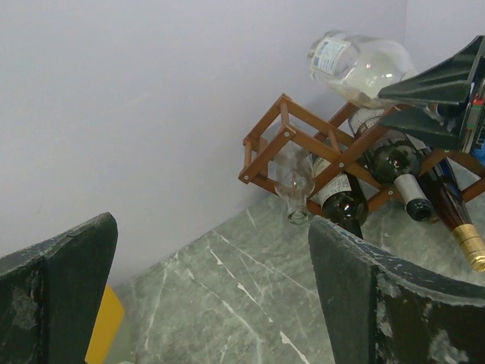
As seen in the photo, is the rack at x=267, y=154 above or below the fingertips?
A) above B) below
A)
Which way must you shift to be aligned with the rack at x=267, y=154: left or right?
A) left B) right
B)
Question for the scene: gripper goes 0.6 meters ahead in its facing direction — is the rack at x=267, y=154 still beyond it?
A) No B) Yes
A)
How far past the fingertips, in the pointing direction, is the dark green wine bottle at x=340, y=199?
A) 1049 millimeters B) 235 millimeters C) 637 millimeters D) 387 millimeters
B)
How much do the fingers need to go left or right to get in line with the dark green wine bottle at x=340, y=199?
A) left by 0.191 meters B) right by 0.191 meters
B)
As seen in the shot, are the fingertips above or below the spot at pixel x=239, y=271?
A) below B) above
B)
